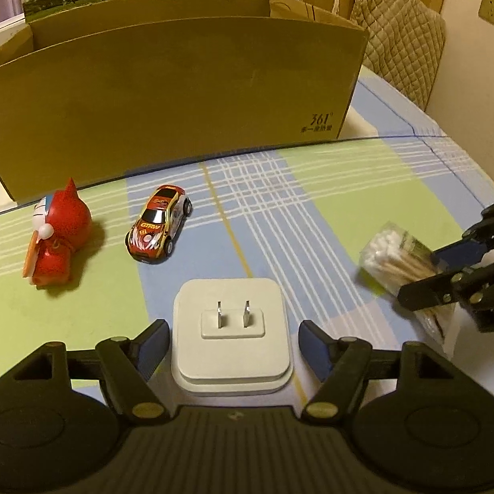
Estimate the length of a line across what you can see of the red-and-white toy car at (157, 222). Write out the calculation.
Actual size: about 2.9 cm
Endpoints: (141, 212), (176, 234)
Apparent size = sqrt((176 - 141)^2 + (234 - 212)^2) = 41 px
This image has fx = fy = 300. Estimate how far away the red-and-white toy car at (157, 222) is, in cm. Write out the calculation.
Depth = focal length * actual size / apparent size = 300 * 2.9 / 41 = 21.2 cm
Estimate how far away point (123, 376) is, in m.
0.075
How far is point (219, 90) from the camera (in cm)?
20.7
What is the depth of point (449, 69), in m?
0.615
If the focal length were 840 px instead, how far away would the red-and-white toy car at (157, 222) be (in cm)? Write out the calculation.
Depth = focal length * actual size / apparent size = 840 * 2.9 / 41 = 59.4 cm
